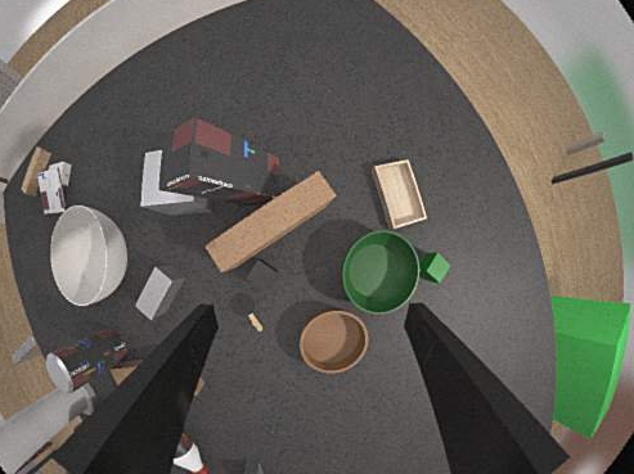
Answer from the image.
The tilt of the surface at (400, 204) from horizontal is 0°.
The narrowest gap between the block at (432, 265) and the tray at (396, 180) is 5 cm.
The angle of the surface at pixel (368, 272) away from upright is 90°.
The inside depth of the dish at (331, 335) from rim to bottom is 2 cm.
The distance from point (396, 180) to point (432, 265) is 13 cm.
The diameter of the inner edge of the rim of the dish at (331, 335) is 8 cm.
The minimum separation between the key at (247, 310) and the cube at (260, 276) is 2 cm.
